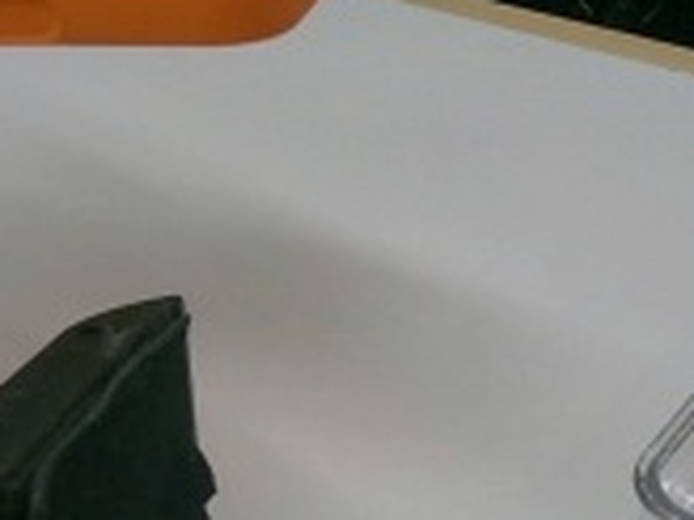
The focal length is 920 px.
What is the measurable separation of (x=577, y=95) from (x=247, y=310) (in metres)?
0.23

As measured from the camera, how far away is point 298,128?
42.8 centimetres

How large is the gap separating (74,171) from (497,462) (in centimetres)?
23.8

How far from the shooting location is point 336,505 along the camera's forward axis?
0.754 ft

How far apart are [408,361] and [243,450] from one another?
57 millimetres

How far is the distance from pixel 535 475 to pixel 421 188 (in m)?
0.16

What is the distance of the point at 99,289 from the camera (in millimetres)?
320

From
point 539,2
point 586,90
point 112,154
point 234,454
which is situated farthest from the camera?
point 539,2

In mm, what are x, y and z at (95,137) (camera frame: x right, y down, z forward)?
(-109, -54, 426)

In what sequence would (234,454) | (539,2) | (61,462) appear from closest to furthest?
1. (61,462)
2. (234,454)
3. (539,2)

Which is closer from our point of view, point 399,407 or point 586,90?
point 399,407

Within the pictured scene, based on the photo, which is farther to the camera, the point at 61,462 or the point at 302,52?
the point at 302,52

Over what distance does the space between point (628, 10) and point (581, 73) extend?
1.67 metres

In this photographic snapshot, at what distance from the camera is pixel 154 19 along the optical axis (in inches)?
6.70

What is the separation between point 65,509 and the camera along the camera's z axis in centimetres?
6.9

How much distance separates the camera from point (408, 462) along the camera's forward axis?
0.789 ft

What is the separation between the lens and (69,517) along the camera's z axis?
0.226 feet

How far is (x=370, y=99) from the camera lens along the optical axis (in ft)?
1.49

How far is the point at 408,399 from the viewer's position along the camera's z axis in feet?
0.86

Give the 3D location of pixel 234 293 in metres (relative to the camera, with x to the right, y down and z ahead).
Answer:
(-0.036, 0.012, 0.313)

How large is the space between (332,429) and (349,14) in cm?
37.0

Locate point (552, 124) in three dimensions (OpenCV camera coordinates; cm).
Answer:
(9.6, -6.3, 42.2)

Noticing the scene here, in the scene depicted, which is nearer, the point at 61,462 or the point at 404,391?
the point at 61,462
